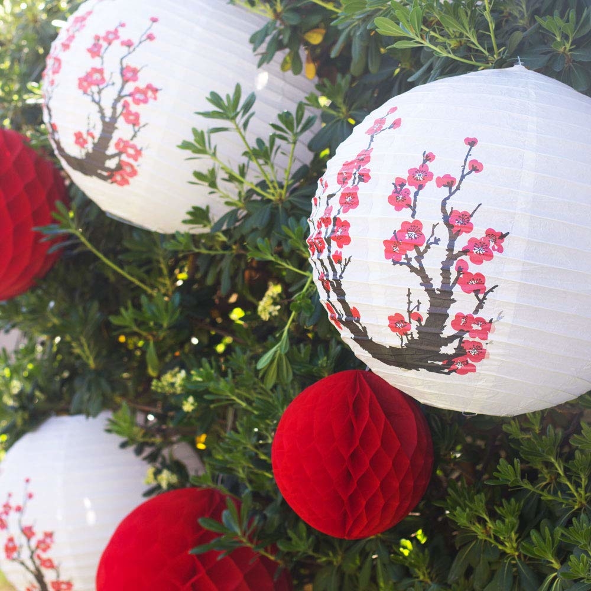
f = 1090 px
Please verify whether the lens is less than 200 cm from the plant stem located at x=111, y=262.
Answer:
yes
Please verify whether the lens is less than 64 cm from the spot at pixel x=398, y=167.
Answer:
no
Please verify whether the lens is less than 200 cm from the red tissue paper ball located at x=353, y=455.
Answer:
yes
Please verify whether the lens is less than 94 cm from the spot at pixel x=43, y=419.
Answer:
no
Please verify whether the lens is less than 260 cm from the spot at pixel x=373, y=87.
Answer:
yes
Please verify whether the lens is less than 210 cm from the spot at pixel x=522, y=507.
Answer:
yes
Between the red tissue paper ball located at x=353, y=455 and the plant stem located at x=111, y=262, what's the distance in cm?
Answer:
48
